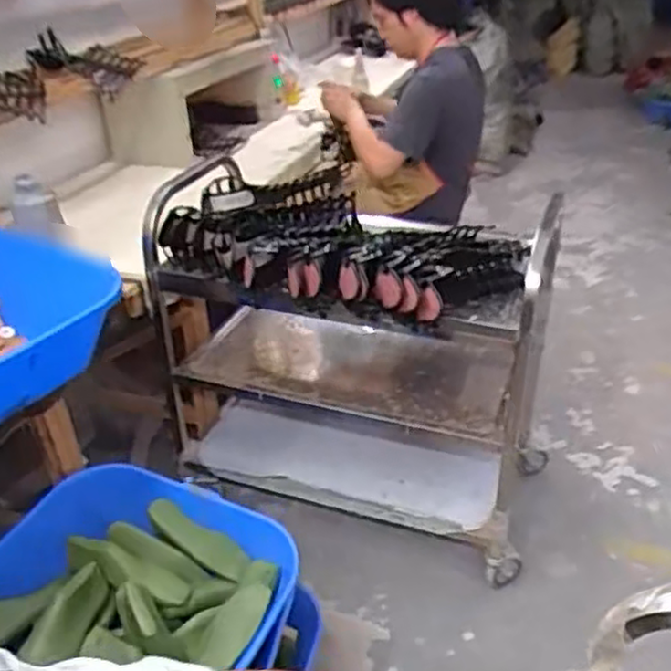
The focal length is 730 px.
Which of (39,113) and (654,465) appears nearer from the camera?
(654,465)

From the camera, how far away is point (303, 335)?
1.93 metres

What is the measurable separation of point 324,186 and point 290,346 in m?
0.43

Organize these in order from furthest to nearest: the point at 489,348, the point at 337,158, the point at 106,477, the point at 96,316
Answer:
1. the point at 337,158
2. the point at 489,348
3. the point at 106,477
4. the point at 96,316

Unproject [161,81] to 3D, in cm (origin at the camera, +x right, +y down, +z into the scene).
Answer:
(-58.4, -85.1, 246.3)

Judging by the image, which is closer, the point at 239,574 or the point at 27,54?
the point at 239,574

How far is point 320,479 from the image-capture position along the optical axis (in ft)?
6.21

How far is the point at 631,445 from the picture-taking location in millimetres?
2155

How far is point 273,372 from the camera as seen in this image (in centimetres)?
203.5

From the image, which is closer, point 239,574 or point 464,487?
point 239,574

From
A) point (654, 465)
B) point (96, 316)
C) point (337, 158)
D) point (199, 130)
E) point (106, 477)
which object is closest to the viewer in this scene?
point (96, 316)

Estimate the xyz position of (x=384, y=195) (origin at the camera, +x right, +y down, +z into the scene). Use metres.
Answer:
(0.153, -0.434, 2.269)

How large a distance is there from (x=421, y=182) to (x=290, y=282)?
2.913ft

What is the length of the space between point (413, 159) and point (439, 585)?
3.900 ft

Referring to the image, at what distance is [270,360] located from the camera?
2016 mm

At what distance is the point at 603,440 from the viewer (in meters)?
2.18

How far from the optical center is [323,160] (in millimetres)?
2437

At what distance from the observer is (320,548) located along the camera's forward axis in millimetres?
1869

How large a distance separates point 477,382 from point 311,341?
1.511ft

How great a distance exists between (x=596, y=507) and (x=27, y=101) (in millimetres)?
2264

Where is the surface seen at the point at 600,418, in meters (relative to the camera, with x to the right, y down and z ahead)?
(0.840, 0.263, 2.300)

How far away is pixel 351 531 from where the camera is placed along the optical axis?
6.220ft

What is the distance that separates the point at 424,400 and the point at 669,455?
88.0 centimetres
